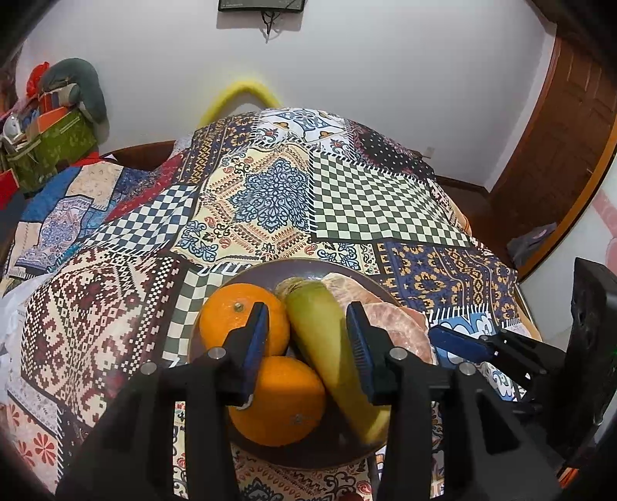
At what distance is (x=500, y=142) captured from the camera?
1.38 meters

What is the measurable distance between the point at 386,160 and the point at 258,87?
962 millimetres

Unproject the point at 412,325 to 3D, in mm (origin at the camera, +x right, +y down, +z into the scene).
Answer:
(80, 59, 165)

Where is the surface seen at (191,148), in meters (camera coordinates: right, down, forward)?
(-0.248, -0.213, 0.425)

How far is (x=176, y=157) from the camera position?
0.41m

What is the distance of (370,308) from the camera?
177mm

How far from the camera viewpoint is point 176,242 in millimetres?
233

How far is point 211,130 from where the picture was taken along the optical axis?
1.553 ft

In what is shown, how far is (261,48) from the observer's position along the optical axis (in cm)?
84.7

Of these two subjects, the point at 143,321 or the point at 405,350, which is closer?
the point at 405,350

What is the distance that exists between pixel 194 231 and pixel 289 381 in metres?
0.20

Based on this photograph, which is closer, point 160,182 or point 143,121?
point 160,182

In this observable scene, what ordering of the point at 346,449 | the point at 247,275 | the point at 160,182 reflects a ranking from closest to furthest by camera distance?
the point at 346,449
the point at 247,275
the point at 160,182

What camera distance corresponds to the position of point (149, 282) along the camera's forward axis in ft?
0.60

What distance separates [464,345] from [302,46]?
1.32 meters

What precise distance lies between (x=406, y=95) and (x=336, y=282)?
142.6 cm

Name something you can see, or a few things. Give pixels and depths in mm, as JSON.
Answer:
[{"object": "brown plate", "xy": [265, 276], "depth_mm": 220}]

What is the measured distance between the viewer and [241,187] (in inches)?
13.09
